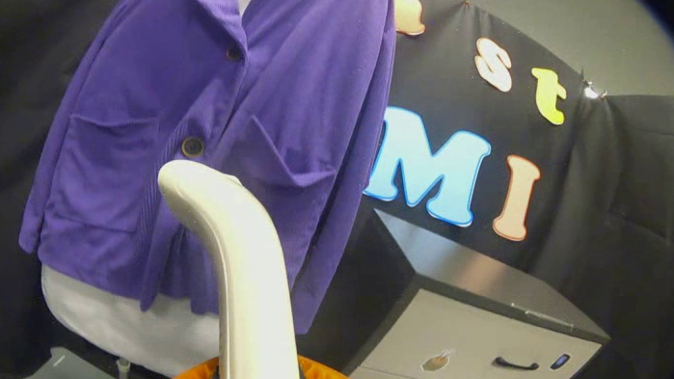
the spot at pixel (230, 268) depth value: 4.7 inches
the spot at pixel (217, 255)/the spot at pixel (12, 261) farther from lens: the spot at pixel (12, 261)
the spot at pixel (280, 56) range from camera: 11.4 inches
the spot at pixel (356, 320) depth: 14.4 inches
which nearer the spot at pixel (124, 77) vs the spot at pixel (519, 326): the spot at pixel (124, 77)
